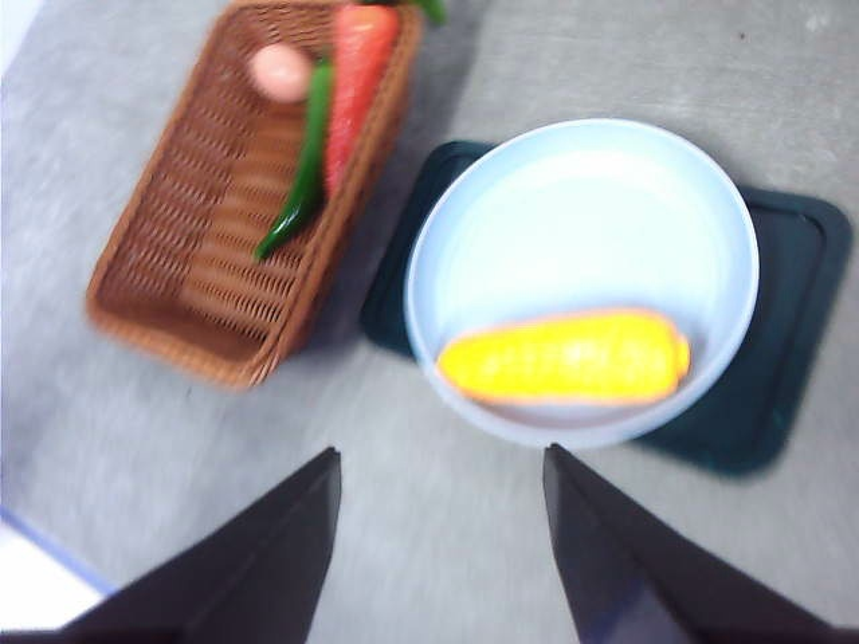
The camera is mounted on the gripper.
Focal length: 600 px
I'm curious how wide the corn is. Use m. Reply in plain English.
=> Approximately 0.051 m.
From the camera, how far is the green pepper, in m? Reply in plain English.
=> Roughly 0.444 m from the viewpoint.
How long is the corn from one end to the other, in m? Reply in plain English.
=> Probably 0.135 m.
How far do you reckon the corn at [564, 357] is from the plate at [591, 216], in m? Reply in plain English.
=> Close to 0.110 m.
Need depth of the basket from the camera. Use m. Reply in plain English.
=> 0.504 m.
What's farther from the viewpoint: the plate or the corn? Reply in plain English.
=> The more distant is the plate.
